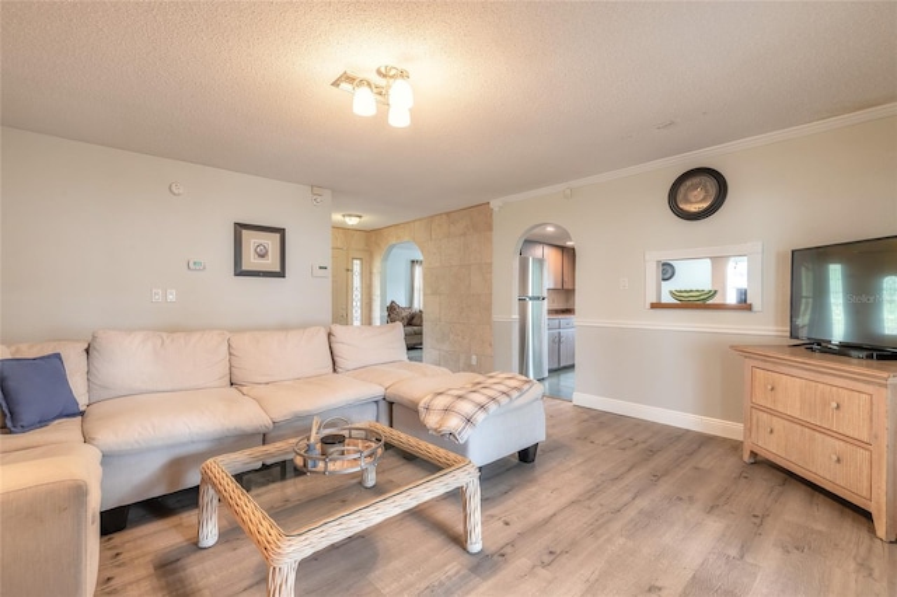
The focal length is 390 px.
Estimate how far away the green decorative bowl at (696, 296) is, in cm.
322.7
